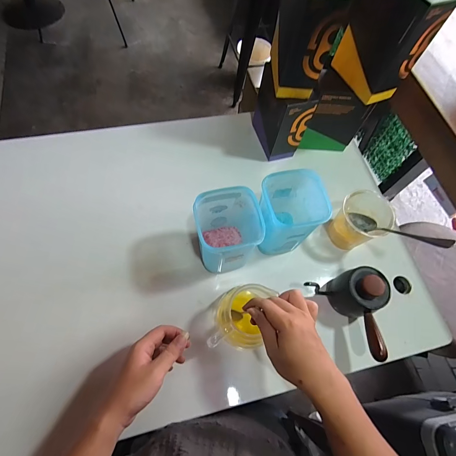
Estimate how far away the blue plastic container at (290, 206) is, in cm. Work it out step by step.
Edge pixels: (289, 170), (289, 251)
Real size ≈ 14.6 cm
Size in the image = 251 - 170 = 81 px
Focal length ≈ 290 px
Distance = focal length · real size / size in the image = 290 · 14.6 / 81 = 52.3 cm
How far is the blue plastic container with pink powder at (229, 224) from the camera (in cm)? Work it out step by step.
Edge pixels: (229, 187), (228, 272)
Real size ≈ 14.5 cm
Size in the image = √((229 - 228)² + (272 - 187)²) = 85 px
Distance = focal length · real size / size in the image = 290 · 14.5 / 85 = 49.5 cm
